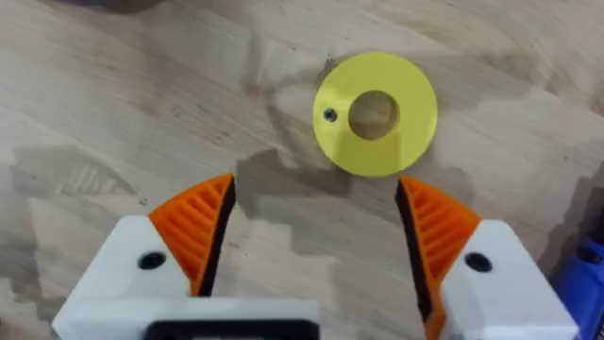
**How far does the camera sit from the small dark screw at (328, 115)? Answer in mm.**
249 mm

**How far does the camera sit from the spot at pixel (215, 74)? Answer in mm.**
266 mm

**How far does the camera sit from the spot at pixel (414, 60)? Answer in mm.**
254 mm

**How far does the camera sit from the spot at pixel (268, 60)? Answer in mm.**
262 mm

